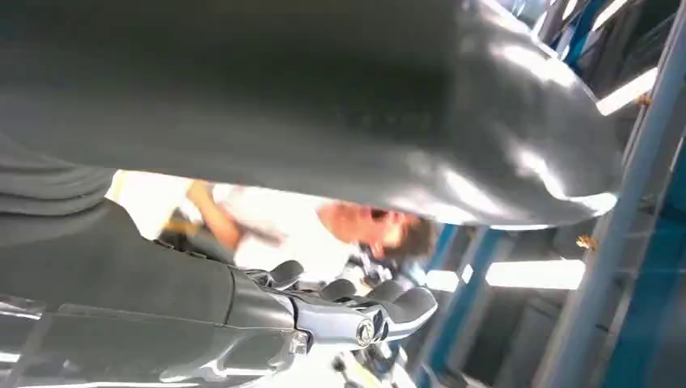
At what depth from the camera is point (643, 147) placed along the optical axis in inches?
91.98

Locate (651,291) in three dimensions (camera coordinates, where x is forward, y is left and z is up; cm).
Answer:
(188.9, -167.9, -51.8)

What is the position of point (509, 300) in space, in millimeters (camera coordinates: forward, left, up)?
(3271, -1557, -977)

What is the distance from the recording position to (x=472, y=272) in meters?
3.60

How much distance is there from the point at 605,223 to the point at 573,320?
664 millimetres

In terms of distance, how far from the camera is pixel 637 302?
1887 millimetres

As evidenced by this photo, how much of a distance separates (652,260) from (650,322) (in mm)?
333

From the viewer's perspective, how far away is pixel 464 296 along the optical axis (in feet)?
11.59

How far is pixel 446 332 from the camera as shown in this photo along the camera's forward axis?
3439 millimetres

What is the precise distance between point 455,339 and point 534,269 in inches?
46.09

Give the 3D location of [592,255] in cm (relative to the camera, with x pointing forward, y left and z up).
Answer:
(220.2, -158.2, -37.3)

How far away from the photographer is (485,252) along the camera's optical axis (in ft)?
12.04

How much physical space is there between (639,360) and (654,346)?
0.367ft

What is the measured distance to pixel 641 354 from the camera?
5.914 feet

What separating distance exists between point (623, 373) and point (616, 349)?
0.362ft

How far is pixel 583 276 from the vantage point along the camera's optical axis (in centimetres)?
217.5

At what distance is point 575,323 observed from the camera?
210.4cm

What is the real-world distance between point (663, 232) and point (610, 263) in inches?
13.62
